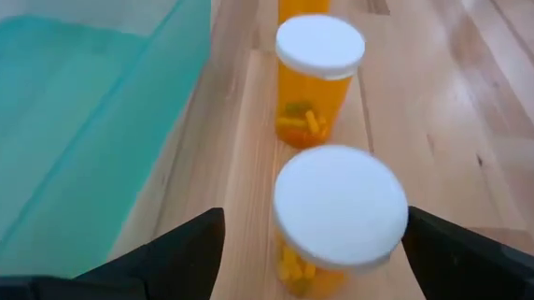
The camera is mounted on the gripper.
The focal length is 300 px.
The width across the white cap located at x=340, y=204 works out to 4 cm.
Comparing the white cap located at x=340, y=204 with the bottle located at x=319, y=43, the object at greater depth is the bottle.
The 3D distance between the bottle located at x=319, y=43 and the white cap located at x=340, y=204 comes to 9 cm.
